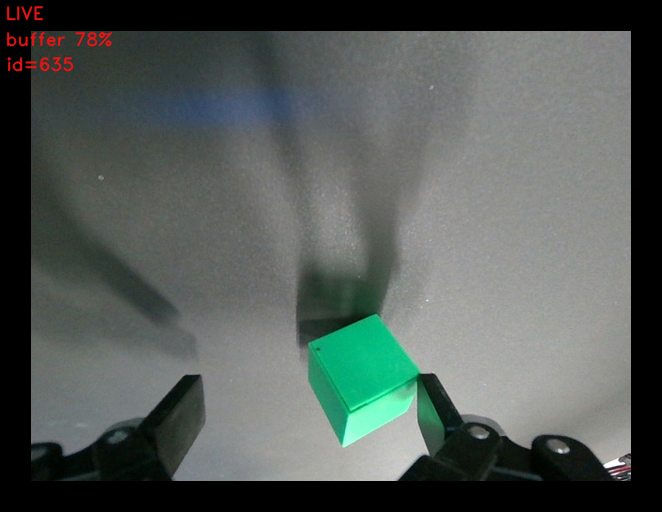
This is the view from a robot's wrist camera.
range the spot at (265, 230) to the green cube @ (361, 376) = 7 cm
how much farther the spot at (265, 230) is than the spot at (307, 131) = 2 cm
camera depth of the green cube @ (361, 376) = 14 cm
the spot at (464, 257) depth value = 14 cm
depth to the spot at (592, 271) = 16 cm
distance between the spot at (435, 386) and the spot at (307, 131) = 10 cm
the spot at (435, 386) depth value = 13 cm
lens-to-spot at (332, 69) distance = 8 cm
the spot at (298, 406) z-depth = 23 cm
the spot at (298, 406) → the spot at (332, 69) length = 20 cm
